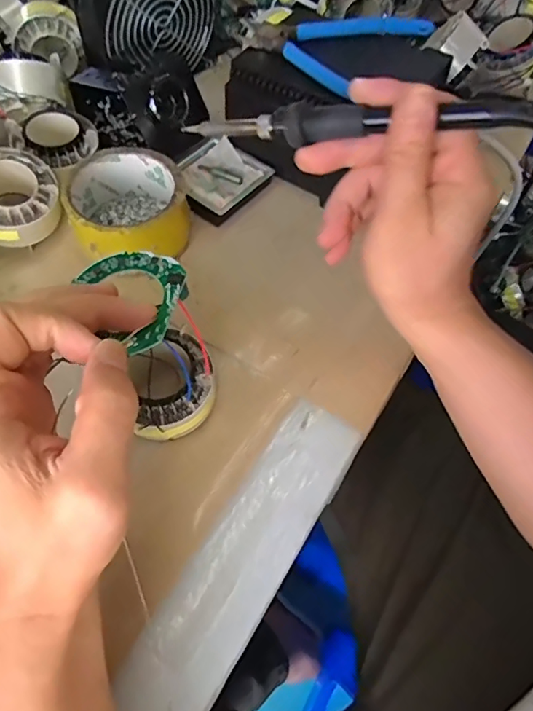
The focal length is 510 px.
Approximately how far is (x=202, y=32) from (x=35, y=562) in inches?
18.72

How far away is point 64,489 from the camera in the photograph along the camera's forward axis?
0.18 m

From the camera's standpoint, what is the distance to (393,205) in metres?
0.26

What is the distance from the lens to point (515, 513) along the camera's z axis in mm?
342

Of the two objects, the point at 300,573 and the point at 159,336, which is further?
the point at 300,573

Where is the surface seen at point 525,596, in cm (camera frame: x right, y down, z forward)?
(23.7, 22.1, 46.5)

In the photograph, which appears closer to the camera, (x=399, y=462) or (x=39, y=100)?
(x=39, y=100)

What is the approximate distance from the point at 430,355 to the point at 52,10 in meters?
0.44

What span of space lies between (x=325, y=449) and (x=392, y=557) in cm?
23.1

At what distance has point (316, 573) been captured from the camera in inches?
36.27

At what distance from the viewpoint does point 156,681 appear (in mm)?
265

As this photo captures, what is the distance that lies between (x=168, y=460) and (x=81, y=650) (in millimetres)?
128

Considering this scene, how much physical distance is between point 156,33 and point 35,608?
0.45 metres

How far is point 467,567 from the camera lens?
0.48 meters

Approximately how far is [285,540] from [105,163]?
0.30m

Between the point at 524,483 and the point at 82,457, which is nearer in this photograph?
the point at 82,457

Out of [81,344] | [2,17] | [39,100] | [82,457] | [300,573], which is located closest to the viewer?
[82,457]

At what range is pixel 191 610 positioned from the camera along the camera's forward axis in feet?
0.93

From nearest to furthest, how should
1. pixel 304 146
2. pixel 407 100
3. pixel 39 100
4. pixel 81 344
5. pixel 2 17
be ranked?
pixel 81 344, pixel 407 100, pixel 304 146, pixel 39 100, pixel 2 17

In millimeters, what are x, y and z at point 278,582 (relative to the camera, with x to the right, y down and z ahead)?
(7, 131, 293)

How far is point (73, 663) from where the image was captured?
19.9cm

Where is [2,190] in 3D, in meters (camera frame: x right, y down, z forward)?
(-0.189, -0.118, 0.364)

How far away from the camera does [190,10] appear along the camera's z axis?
0.45 m
